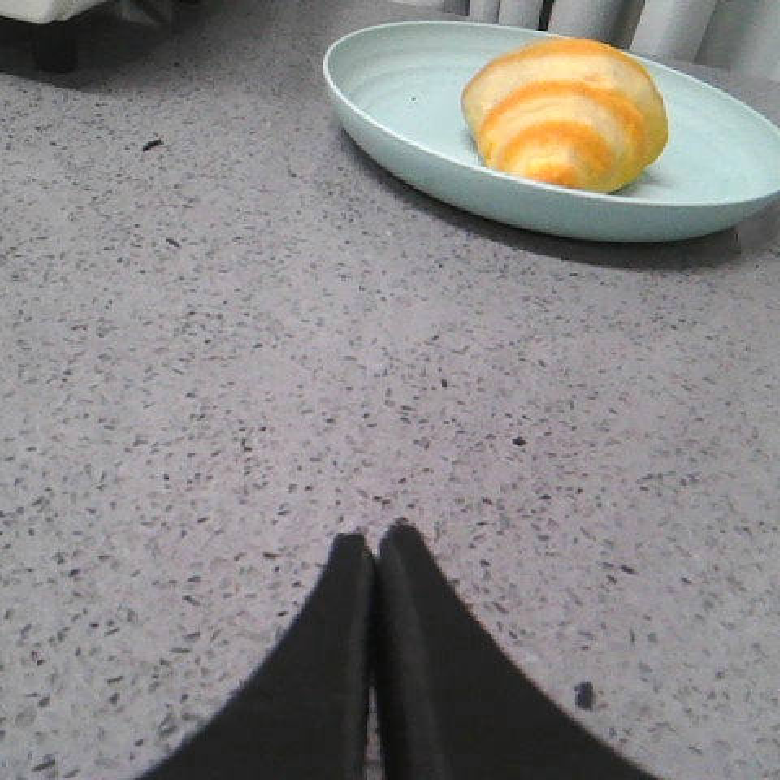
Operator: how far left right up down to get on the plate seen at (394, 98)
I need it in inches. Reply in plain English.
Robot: Go 0.3 in to the right and 2.4 in up.
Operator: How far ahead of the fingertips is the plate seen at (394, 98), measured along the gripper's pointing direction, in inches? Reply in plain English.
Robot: 11.8 in forward.
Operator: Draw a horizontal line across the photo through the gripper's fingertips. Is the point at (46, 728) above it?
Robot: No.
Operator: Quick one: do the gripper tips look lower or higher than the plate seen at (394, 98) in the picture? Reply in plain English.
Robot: In the picture, the gripper tips appear lower than the plate seen at (394, 98).
